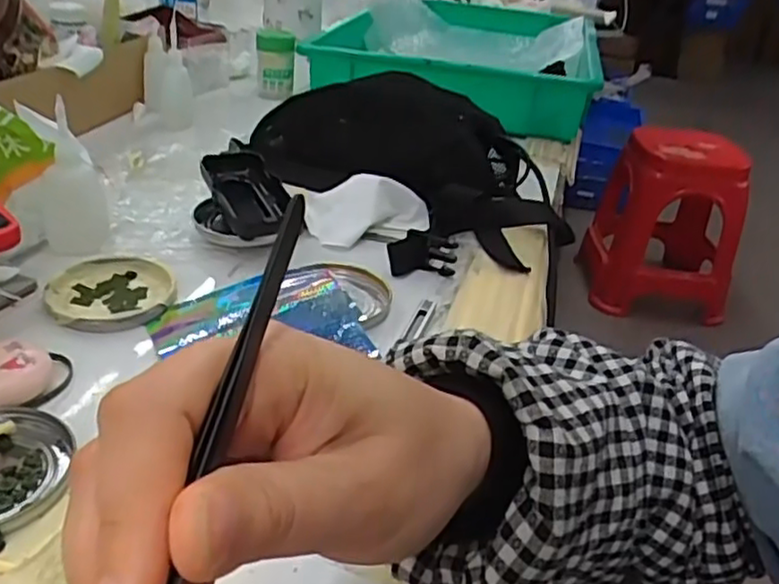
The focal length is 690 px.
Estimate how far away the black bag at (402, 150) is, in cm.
61.5
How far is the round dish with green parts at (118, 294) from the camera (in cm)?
46.6
